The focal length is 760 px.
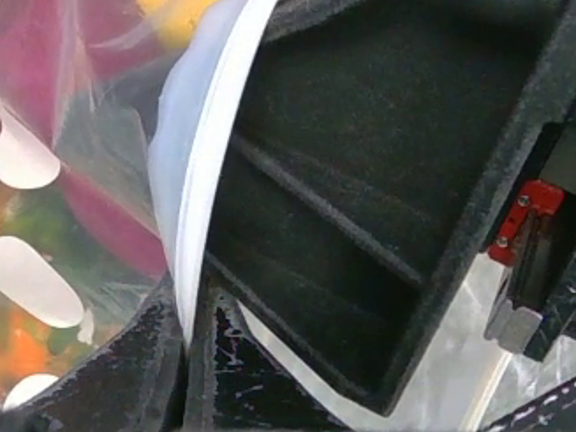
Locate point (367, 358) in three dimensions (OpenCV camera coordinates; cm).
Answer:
(1.2, 2.2, 11.9)

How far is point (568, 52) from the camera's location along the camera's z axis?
8.8cm

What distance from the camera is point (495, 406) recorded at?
427 millimetres

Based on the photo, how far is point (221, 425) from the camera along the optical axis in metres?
0.08

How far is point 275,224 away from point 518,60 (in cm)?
4.6

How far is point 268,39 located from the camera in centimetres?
11.3

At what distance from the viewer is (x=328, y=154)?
0.12 meters

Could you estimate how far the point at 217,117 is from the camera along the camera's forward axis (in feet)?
0.38

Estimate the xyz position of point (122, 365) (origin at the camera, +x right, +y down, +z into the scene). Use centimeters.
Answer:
(-2.1, 1.9, 9.4)

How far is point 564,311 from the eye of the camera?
0.12m

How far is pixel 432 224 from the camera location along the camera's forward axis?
111mm

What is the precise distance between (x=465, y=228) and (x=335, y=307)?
27 mm

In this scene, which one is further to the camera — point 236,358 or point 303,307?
point 303,307

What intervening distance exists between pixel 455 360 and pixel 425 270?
1.047 ft

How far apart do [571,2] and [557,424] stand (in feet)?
1.31

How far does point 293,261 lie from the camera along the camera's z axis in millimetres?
126

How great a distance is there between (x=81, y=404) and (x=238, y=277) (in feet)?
0.16

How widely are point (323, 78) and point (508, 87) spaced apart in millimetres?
26

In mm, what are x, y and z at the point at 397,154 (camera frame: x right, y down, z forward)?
(16, -9, 111)
